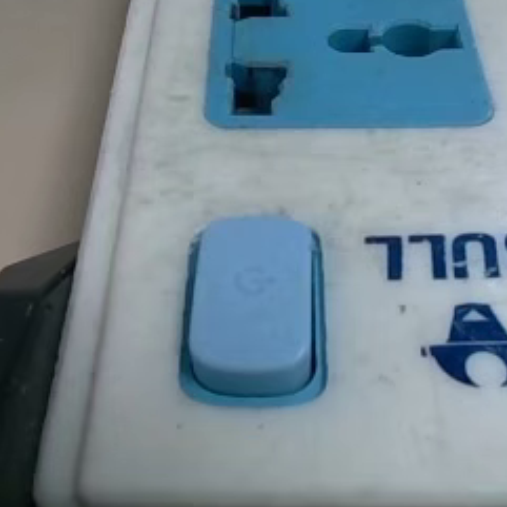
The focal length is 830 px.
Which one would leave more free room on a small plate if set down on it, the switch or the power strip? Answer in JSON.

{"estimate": "the switch"}

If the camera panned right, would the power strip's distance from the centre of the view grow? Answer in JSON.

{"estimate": "no"}

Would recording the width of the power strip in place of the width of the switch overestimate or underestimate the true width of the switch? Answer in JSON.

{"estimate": "overestimate"}

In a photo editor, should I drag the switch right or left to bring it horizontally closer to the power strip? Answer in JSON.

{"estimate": "right"}

